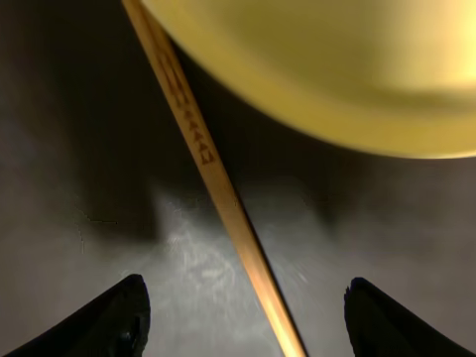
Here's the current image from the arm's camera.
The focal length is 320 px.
If every pixel's x were replaced by width minus x, which side would the round pale-yellow plate located at [375, 68] land on, right or left?
=> left
If this photo were rotated 90 degrees counterclockwise, would the round pale-yellow plate located at [375, 68] end up nearer the bottom or top?
=> top
